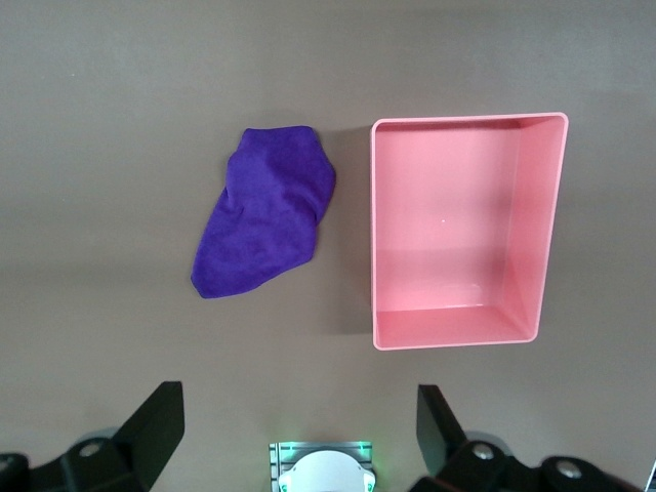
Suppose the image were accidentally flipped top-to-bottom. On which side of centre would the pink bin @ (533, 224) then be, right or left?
Right.
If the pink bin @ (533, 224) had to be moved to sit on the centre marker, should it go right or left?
Left.
